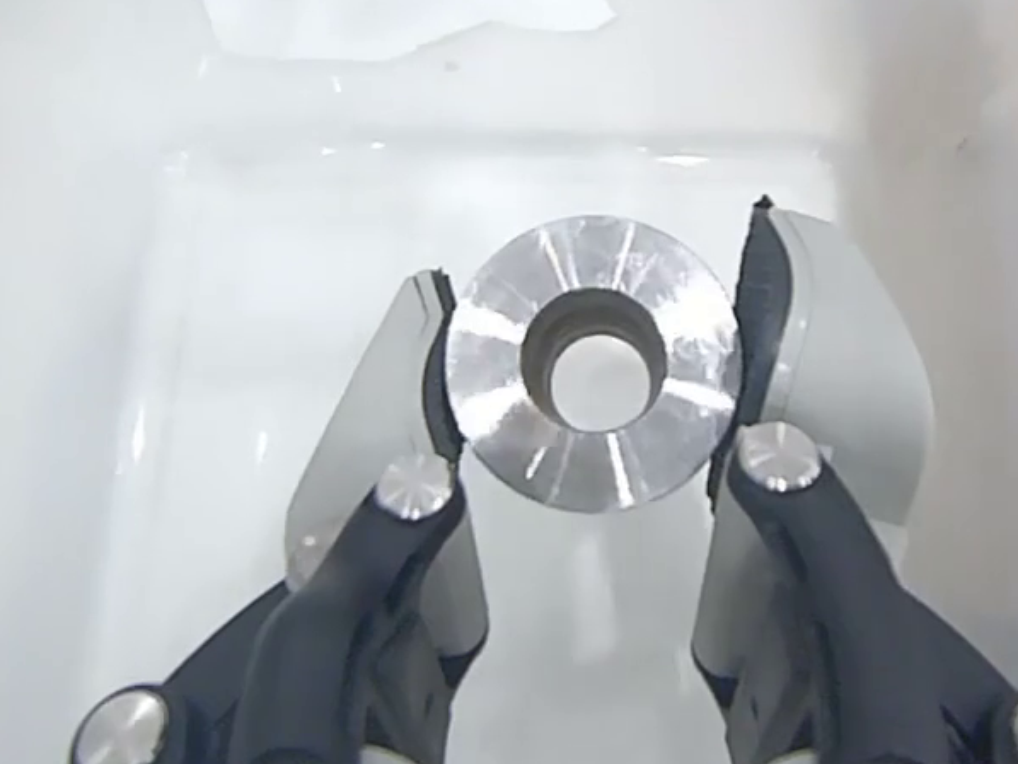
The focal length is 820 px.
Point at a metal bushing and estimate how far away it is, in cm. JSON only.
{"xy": [565, 282], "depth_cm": 11.0}
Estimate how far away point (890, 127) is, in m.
0.178
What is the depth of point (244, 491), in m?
0.185
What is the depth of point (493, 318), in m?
0.109
